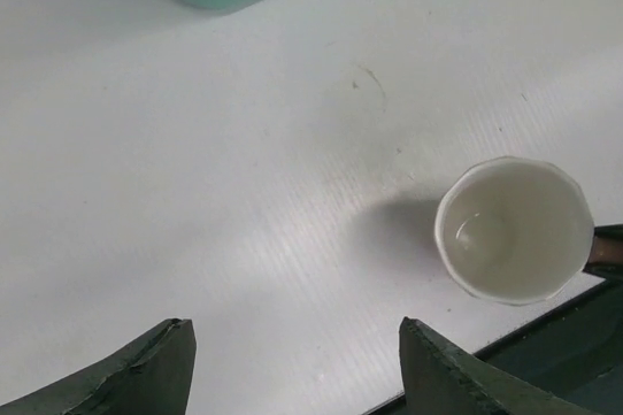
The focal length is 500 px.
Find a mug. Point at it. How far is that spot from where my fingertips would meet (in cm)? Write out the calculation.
Where the fingertips would meet: pixel (295, 331), depth ~ 14.9 cm
Mug: pixel (515, 227), depth ~ 31.8 cm
Ahead = object depth - fingertip depth = 31.8 - 14.9 = 16.9 cm
Right of the fingertips ~ 13.9 cm
Down from the fingertips ~ -4.6 cm
Straight-line distance = sqrt(ahead**2 + right**2 + down**2) = sqrt(16.9**2 + 13.9**2 + (-4.6)**2) = 22.4 cm
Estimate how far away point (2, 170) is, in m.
0.349
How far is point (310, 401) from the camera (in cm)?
38.6
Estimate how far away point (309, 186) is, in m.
0.380
